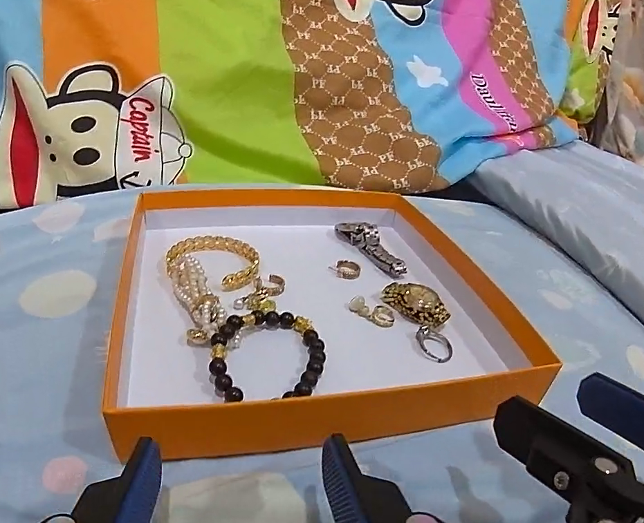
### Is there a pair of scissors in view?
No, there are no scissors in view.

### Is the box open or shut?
The box is open.

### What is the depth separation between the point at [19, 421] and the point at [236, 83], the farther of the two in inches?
~11.6 inches

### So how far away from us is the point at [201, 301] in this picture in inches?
~8.5 inches

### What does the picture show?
Several pieces of jewelry, including bracelets and rings, lie in a shallow orange box with a white inside on a light blue patterned bed, with colorful cartoon fabric behind it and dark gripper fingers in front.

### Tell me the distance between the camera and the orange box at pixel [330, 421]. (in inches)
~6.0 inches

